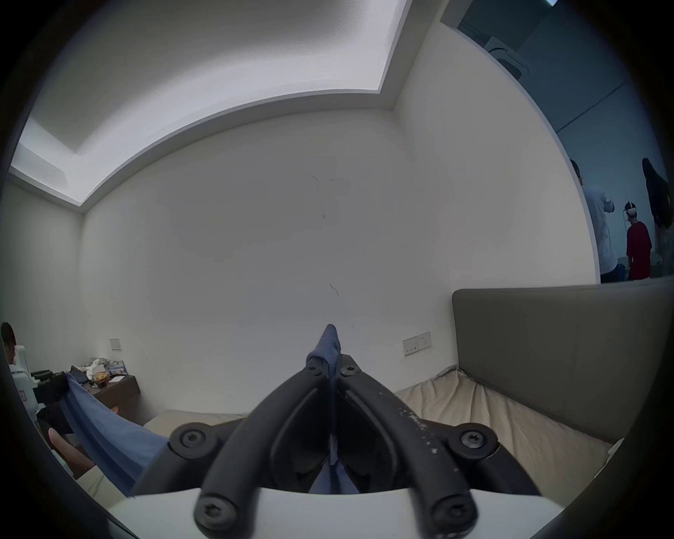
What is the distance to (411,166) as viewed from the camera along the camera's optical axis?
1.095 metres

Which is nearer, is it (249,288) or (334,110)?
(249,288)

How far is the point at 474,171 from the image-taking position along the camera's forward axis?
2.239 ft

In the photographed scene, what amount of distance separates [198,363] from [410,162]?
1.781 metres

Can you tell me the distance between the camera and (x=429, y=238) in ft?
3.469

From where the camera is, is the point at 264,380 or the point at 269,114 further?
the point at 269,114

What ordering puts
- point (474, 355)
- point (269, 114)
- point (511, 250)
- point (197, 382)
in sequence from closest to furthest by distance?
point (511, 250) < point (474, 355) < point (197, 382) < point (269, 114)

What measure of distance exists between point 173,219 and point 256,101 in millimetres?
934

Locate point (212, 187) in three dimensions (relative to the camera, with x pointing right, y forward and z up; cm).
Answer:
(-76.4, 99.8, 50.5)

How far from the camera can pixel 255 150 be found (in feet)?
3.411

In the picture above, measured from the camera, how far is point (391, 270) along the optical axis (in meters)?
1.026

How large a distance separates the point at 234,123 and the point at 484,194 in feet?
5.099

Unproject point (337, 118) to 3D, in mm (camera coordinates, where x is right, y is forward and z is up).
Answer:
(2, 1104, 1035)

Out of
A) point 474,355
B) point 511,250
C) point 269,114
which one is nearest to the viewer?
point 511,250

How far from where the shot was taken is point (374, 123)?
111.6 cm

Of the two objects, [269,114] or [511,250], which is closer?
[511,250]

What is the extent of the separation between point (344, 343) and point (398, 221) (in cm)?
71.8

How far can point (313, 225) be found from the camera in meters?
1.019

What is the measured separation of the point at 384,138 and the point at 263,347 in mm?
1458

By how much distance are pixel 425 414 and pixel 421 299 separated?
1.967 feet

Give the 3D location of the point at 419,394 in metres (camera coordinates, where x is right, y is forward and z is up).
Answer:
(0.435, 0.863, -0.656)

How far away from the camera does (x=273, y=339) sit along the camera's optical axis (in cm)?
95.1

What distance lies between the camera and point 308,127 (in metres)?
1.080
